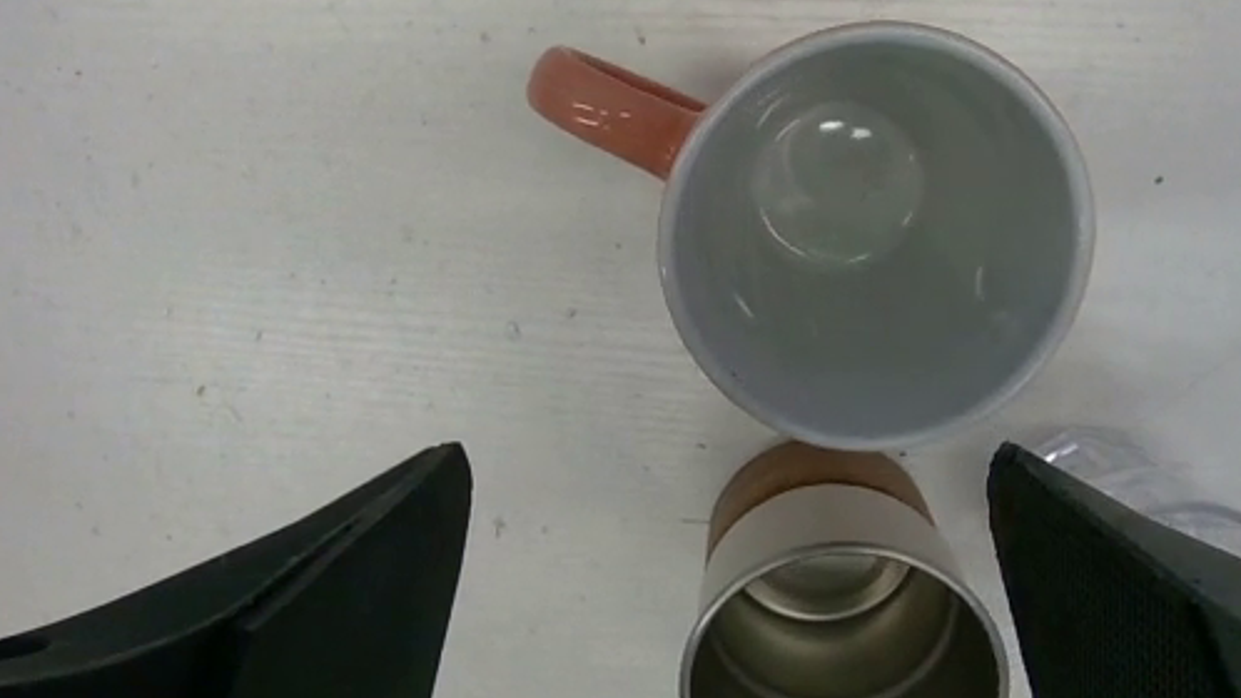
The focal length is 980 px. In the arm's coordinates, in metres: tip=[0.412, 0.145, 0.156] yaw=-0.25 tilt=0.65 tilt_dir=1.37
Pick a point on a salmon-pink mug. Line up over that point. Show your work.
Salmon-pink mug: at (878, 205)
Where the gripper would land: (730, 364)
Error right in the image ≈ 0.040 m
Error up in the image ≈ 0.021 m
Image right, in the arm's axes = (cos(yaw), sin(yaw)) = (cos(-0.25), sin(-0.25)) = (0.969, -0.247)
Image up, in the arm's axes = (-sin(yaw), cos(yaw)) = (0.247, 0.969)
Move = error right × image right + error up × image up = 0.040 × (0.969, -0.247) + 0.021 × (0.247, 0.969) = (0.044, 0.010) m
Goal = tip + move = (0.412, 0.145) + (0.044, 0.010) = (0.456, 0.155) m
Distance to move = √(0.044² + 0.010²) = 0.045 m
Lined up before the move (within 0.02 m)? 0.045 ≥ 0.02, so no
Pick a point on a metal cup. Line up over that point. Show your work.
Metal cup: at (846, 674)
Where the gripper would land: (730, 364)
Error right in the image ≈ 0.033 m
Error up in the image ≈ -0.117 m
Image right, in the arm's axes = (cos(yaw), sin(yaw)) = (cos(-0.25), sin(-0.25)) = (0.969, -0.247)
Image up, in the arm's axes = (-sin(yaw), cos(yaw)) = (0.247, 0.969)
Move = error right × image right + error up × image up = 0.033 × (0.969, -0.247) + (-0.117) × (0.247, 0.969) = (0.003, -0.122) m
Goal = tip + move = (0.412, 0.145) + (0.003, -0.122) = (0.415, 0.023) m
Distance to move = √(0.003² + (-0.122)²) = 0.122 m
Lined up before the move (within 0.02 m)? 0.122 ≥ 0.02, so no
